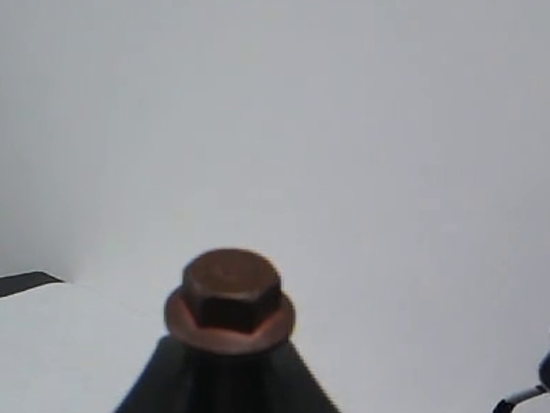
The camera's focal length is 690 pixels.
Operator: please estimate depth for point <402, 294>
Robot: 710 mm
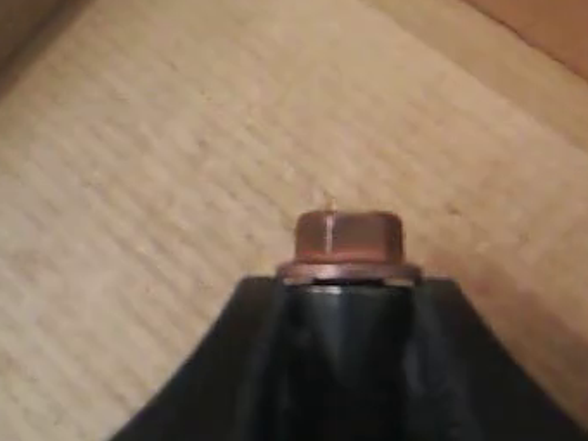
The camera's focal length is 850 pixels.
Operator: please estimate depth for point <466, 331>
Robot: 101 mm
